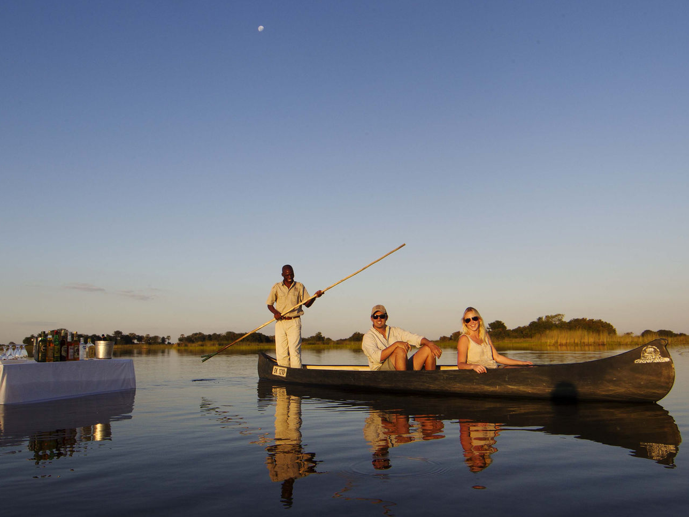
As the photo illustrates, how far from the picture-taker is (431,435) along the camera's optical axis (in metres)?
5.35

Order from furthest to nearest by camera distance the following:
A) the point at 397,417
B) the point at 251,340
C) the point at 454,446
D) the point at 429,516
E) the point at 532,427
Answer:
the point at 251,340 > the point at 397,417 > the point at 532,427 > the point at 454,446 > the point at 429,516

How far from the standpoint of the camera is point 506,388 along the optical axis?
805cm

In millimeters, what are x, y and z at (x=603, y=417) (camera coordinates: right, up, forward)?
(3110, -1915, 6632)

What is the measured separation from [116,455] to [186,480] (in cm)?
123

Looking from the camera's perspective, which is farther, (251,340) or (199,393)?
(251,340)

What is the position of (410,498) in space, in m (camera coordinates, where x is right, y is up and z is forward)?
(0.37, -1.36, 3.16)

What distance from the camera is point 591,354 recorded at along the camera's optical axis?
22734 mm

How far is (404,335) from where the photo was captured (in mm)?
10049

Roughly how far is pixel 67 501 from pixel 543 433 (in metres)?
4.14

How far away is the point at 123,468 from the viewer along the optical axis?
13.6 ft

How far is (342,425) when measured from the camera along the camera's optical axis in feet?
20.4

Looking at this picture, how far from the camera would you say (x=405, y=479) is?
3.61 metres

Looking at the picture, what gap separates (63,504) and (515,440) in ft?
12.0

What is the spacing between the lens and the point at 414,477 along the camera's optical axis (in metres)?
3.65

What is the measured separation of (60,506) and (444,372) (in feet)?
20.5

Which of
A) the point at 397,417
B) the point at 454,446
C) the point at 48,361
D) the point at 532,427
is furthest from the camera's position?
the point at 48,361

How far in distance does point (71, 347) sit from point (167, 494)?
22.9ft

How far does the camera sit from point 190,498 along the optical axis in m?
3.29

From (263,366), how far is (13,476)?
9200 millimetres

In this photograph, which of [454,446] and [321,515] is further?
[454,446]

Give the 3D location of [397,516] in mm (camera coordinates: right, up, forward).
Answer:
(273, -1313, 2828)

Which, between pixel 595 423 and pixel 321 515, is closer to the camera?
pixel 321 515
